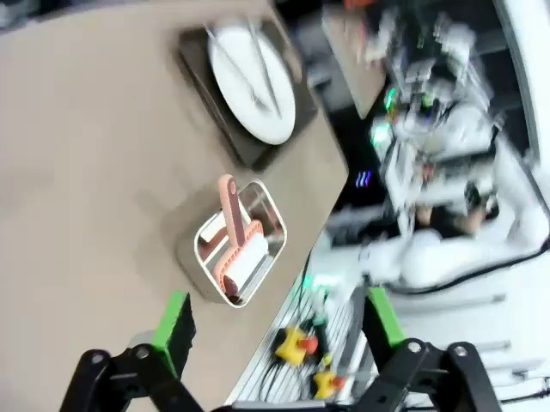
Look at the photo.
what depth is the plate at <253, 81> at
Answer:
That's 0.609 metres.
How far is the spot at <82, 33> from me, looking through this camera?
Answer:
0.323 metres, roughly.
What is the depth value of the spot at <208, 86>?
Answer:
It's 0.500 metres away.
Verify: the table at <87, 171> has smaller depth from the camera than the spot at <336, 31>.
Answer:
Yes.
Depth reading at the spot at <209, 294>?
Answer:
Estimated at 0.416 metres.
